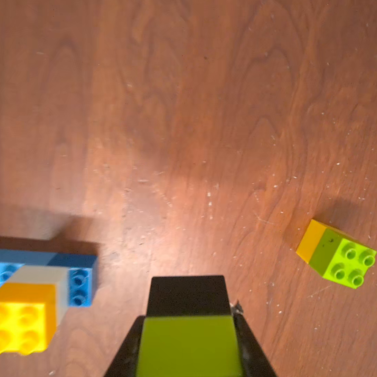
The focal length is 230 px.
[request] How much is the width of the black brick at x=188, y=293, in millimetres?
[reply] Looks like 16 millimetres.
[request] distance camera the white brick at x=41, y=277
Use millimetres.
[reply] Approximately 149 millimetres.
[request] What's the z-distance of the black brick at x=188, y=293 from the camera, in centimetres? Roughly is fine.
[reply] It's 9 centimetres away.
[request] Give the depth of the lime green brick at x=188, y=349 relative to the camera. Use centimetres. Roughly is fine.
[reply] Its depth is about 7 centimetres.
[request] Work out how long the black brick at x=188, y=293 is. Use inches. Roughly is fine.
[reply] It's about 1 inch long.
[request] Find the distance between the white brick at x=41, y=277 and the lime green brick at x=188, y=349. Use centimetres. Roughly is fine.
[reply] It comes to 12 centimetres.
